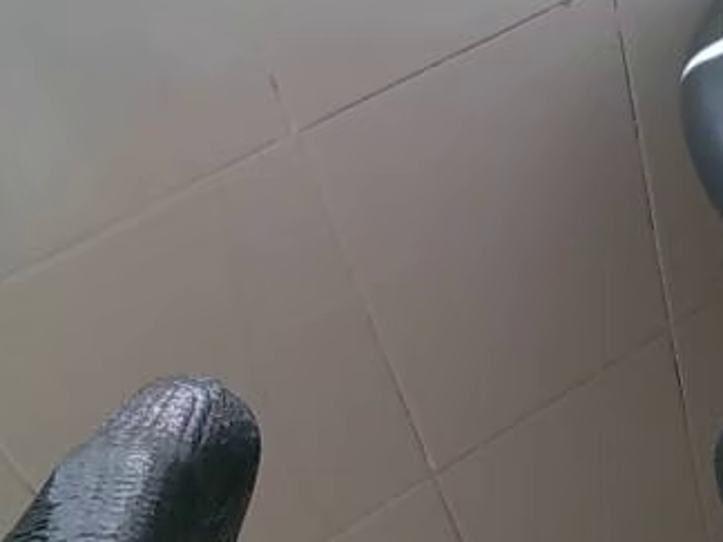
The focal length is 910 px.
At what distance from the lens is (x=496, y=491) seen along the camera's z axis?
60.1cm

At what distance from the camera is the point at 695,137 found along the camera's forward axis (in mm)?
355

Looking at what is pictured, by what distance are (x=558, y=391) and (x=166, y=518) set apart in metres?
0.54

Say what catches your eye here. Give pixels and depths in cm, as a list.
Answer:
- tiled wall (268,186): 45.6 cm

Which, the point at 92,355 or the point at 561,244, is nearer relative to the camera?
the point at 92,355

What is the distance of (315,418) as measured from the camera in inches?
20.44

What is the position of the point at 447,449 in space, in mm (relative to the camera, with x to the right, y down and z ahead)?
(55, 113, 569)

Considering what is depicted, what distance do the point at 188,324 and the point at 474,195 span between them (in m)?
0.17

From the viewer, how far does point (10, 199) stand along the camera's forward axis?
411 mm

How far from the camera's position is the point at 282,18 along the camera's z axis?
1.407 feet

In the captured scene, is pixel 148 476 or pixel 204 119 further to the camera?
pixel 204 119

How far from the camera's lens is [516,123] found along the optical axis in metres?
0.50

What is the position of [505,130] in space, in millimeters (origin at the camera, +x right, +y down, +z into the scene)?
(79, -76, 496)

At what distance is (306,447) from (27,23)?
265 millimetres

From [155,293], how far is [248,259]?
0.159 feet

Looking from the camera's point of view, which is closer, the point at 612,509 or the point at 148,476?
the point at 148,476

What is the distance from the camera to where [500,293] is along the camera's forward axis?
0.54m

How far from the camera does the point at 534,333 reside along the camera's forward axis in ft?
1.84
